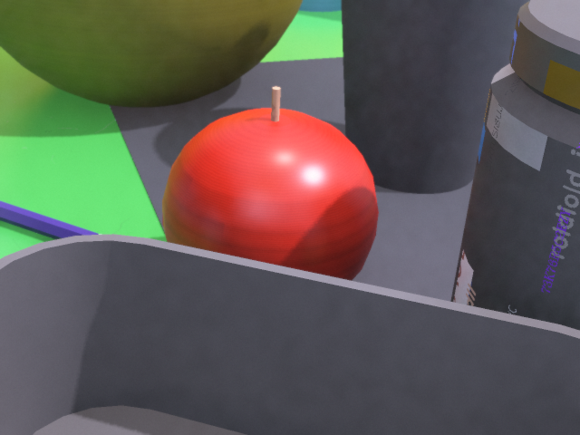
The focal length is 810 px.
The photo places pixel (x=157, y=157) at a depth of 0.363 m.
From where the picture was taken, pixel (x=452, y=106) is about 0.321 m away.
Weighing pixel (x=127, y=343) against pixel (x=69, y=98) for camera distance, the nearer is pixel (x=127, y=343).
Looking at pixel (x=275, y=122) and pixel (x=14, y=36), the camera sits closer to pixel (x=275, y=122).
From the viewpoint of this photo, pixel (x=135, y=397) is 0.218 m away.
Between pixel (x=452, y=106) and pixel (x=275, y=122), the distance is 0.106 m.
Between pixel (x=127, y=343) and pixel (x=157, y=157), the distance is 0.166 m.
